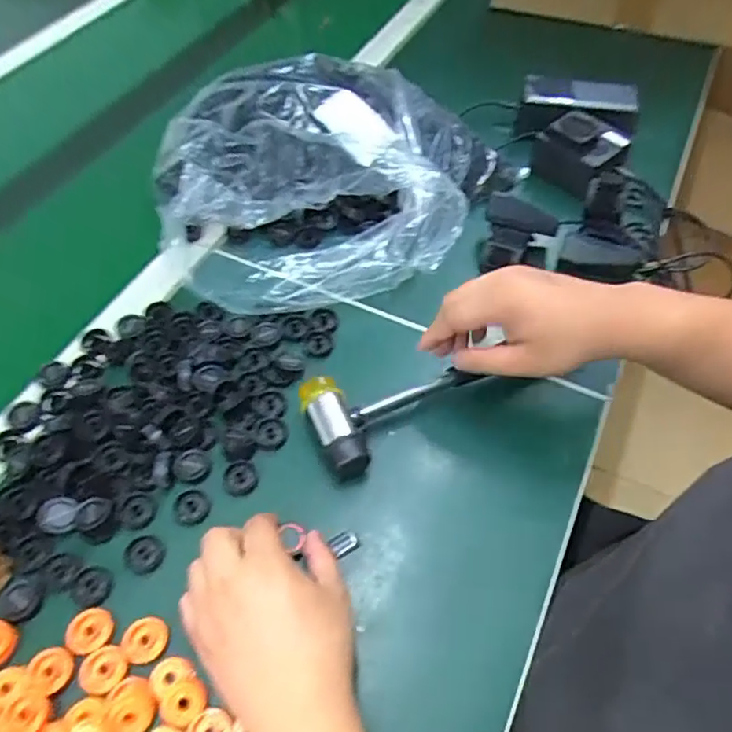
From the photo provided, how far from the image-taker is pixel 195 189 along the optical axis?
552mm

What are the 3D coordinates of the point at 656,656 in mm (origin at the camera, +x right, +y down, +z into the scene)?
(129, 130, 265)

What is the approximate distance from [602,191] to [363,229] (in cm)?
22.5

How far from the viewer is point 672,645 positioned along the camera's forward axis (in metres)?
0.260

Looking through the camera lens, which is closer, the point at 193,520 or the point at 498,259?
the point at 193,520

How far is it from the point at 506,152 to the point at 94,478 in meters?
0.514

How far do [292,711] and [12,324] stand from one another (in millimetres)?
824

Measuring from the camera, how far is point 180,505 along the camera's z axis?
1.431 feet

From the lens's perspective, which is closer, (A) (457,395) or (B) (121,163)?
(A) (457,395)

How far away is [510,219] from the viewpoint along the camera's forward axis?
0.558 metres

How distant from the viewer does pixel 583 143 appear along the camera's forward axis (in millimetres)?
595

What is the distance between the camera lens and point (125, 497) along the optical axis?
44.8 cm

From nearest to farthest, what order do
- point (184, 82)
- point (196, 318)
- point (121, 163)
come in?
point (196, 318), point (121, 163), point (184, 82)

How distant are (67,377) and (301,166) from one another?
0.918ft

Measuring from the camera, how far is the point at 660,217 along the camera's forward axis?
0.606 m

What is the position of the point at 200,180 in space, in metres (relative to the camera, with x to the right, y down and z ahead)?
(-0.154, -0.173, 0.556)

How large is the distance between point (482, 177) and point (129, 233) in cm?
58.3

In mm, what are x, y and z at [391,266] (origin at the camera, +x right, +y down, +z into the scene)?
(23, -91, 539)

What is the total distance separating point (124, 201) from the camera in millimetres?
903

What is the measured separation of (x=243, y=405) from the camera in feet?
1.579

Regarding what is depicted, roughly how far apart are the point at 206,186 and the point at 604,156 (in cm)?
39.7

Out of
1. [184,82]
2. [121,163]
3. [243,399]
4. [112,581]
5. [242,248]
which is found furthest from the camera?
[184,82]

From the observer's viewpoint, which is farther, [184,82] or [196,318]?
[184,82]
